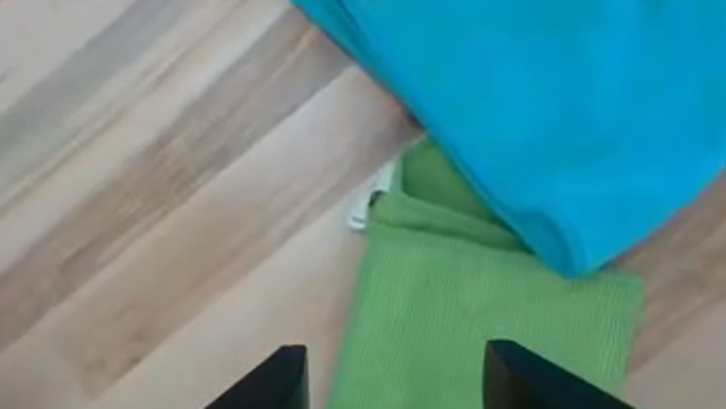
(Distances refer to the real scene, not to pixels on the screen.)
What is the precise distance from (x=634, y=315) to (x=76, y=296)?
0.240 m

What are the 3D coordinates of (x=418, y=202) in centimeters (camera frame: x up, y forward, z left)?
(0.0, 28.2, -2.2)

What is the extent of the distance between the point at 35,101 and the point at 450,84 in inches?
7.47

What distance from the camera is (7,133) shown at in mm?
317

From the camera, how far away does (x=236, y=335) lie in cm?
30.1

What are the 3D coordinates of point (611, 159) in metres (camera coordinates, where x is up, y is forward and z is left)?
(0.018, 0.288, -0.100)

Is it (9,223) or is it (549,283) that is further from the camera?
(9,223)

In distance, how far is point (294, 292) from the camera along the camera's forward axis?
0.988 ft

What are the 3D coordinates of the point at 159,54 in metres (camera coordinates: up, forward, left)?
(0.068, 0.316, 0.093)

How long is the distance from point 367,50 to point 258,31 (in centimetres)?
5.1

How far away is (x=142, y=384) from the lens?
30.0cm

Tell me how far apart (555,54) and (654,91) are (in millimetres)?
43

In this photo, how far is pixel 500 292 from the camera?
0.281 m

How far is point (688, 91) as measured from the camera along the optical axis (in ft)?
0.950

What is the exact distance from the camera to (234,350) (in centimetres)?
30.0

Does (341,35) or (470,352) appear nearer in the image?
(470,352)

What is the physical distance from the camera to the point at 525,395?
0.086m

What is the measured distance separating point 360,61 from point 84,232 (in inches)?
5.75

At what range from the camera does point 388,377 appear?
0.281 meters

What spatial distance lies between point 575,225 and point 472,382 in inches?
2.91
